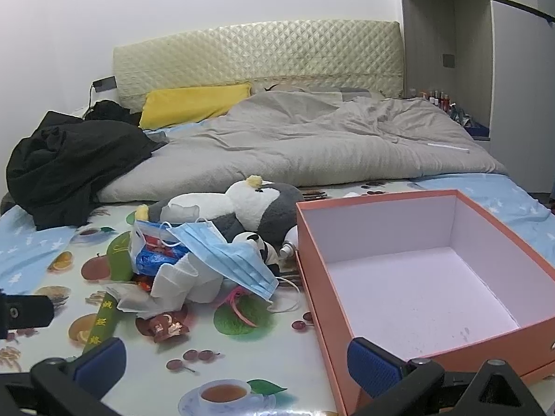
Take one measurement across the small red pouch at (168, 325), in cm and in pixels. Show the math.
Actual size ~ 4.8 cm
Edges: (150, 331), (182, 321)
Size in the image = sqrt((182 - 150)**2 + (331 - 321)**2) = 34 px
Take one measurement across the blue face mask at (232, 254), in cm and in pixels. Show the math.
Actual size ~ 16.5 cm
Edges: (181, 225), (277, 281)
Size in the image = sqrt((277 - 181)**2 + (281 - 225)**2) = 111 px
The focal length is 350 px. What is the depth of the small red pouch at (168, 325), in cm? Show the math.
Depth = focal length * actual size / size in the image = 350 * 4.8 / 34 = 49.4 cm
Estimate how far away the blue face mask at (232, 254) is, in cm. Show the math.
Depth = focal length * actual size / size in the image = 350 * 16.5 / 111 = 52.0 cm
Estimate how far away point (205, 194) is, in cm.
64.0
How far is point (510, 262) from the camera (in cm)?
39.2
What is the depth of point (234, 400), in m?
0.378
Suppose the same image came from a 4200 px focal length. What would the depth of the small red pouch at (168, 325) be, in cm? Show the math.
Depth = focal length * actual size / size in the image = 4200 * 4.8 / 34 = 592.9 cm
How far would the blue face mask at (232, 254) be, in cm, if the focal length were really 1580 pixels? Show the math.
Depth = focal length * actual size / size in the image = 1580 * 16.5 / 111 = 234.9 cm
